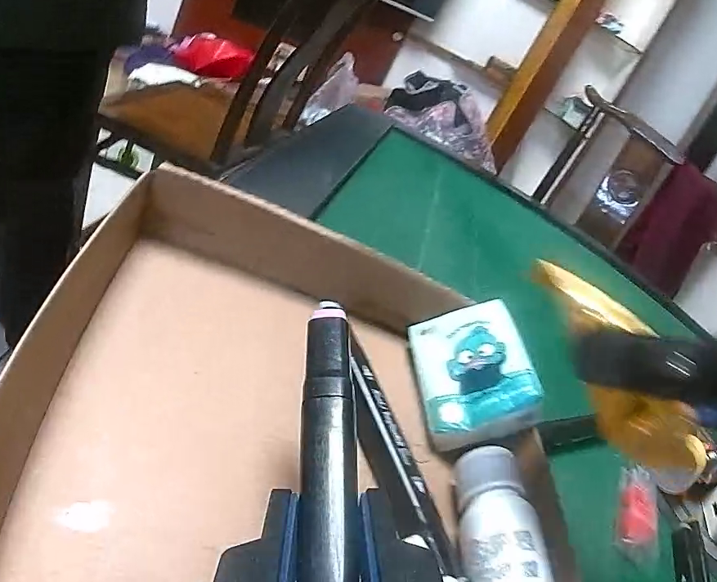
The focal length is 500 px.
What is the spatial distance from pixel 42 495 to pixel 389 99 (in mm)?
2020

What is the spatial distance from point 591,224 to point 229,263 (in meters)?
1.294

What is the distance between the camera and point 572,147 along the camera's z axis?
4.160ft

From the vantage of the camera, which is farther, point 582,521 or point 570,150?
point 570,150

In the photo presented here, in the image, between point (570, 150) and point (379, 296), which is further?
point (570, 150)

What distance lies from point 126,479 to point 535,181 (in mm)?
2293

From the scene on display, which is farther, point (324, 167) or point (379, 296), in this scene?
point (324, 167)

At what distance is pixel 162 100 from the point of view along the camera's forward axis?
1142 mm

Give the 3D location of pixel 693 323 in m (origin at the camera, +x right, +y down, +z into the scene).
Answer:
(0.552, 0.027, 0.698)

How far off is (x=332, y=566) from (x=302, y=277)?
0.564 ft

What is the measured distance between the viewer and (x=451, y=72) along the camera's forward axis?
204.3 cm

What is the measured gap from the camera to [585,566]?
8.27 inches

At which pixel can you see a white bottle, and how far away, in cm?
(500,545), 15.4 cm

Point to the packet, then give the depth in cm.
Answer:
(639, 414), 14.1 cm

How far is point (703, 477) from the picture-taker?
11.97 inches

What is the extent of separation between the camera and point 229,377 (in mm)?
189

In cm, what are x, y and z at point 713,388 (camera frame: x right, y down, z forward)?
(8.8, 1.9, 10.0)

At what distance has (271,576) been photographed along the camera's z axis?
3.12 inches

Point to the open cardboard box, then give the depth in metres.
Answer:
(157, 398), 0.165 metres

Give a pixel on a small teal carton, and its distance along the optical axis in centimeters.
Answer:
(476,373), 22.2 centimeters

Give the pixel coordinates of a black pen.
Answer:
[394,439]

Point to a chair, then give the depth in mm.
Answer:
(304, 55), 950 mm

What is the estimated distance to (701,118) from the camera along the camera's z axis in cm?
163.1
